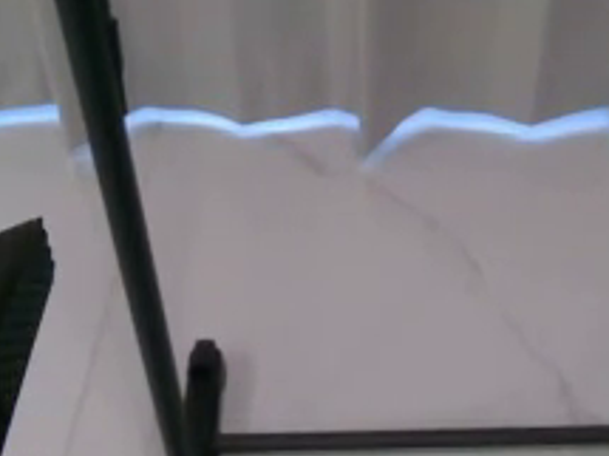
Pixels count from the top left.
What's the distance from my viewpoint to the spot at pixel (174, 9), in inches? 50.8 inches
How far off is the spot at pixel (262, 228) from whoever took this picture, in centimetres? 120.4 centimetres
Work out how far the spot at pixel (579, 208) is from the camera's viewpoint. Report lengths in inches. 48.0 inches
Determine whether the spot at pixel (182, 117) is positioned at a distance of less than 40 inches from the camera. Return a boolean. False
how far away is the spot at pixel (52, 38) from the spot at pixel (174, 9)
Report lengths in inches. 6.9 inches
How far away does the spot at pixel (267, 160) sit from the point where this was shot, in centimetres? 132.3 centimetres
